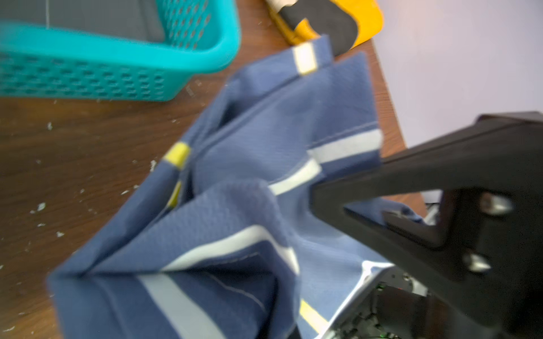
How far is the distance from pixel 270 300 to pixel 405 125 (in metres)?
0.53

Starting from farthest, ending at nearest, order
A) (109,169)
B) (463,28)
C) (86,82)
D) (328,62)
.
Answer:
1. (463,28)
2. (109,169)
3. (86,82)
4. (328,62)

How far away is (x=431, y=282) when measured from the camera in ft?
0.26

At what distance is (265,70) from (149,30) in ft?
0.58

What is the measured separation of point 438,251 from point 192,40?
0.707 feet

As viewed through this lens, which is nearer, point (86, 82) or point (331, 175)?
point (331, 175)

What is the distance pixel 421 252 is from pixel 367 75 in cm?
7.6

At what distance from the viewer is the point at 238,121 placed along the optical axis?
0.276 feet

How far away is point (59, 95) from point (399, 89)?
1.896 feet

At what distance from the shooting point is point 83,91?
158 millimetres

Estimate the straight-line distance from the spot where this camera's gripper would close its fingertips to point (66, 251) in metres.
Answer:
0.18

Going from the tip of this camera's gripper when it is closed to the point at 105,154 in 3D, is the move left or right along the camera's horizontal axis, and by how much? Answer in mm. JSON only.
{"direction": "left", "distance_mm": 155}

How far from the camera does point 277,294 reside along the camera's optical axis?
0.08 m

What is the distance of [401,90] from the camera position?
1.470 ft

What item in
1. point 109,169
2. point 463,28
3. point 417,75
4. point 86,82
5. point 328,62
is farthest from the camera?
point 417,75

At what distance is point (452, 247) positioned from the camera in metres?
0.08

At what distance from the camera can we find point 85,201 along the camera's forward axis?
0.17 meters

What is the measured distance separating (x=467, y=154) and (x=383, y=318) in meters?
0.32

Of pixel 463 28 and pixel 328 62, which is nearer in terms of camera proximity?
pixel 328 62

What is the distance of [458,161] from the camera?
0.200 feet

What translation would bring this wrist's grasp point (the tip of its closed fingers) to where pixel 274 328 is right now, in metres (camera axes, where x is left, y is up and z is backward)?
(-0.001, 0.001, 0.030)

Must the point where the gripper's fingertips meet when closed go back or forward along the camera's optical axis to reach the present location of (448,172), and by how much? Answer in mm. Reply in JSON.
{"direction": "back", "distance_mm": 32}

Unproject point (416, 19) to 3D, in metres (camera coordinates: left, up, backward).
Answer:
(-0.302, 0.303, -0.393)

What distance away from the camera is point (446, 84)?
1.292 ft

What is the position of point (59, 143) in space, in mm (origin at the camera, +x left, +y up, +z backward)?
(183, 26, -163)

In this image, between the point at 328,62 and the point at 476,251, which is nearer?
the point at 476,251

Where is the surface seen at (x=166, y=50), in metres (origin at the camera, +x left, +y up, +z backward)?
(0.062, 0.069, -0.113)
